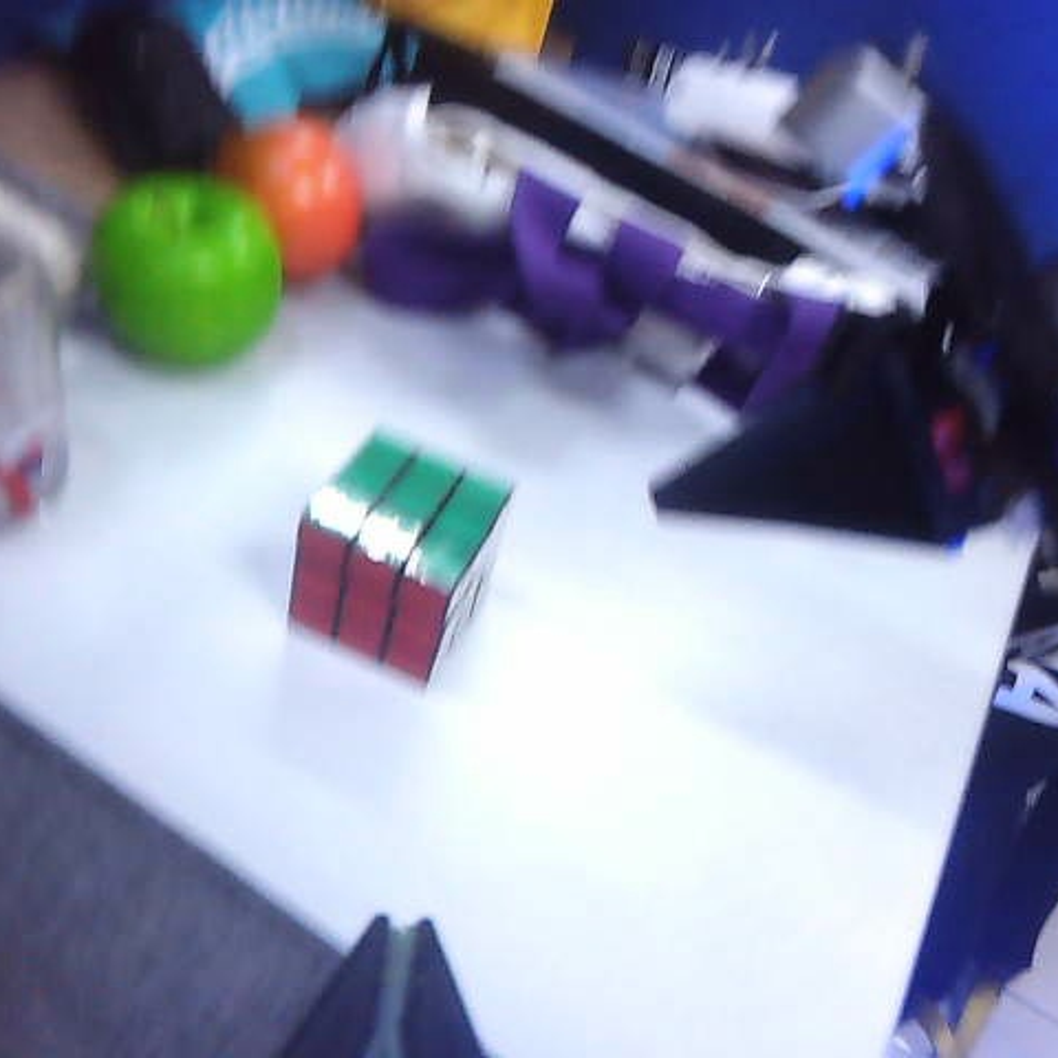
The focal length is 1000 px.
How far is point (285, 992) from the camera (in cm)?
25.7
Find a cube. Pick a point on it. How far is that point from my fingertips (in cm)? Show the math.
Where the fingertips would meet: at (401, 932), depth ≈ 9.5 cm
Cube: at (395, 549), depth ≈ 32.2 cm
Forward = object depth − fingertip depth = 32.2 − 9.5 = 22.7 cm
Right of the fingertips ≈ -2.4 cm
Down from the fingertips ≈ -3.2 cm
Total distance = √(forward² + right² + down²) = √(22.7² + (-2.4)² + (-3.2)²) = 23.0 cm
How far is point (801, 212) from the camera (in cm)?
57.6
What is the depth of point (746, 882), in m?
0.329
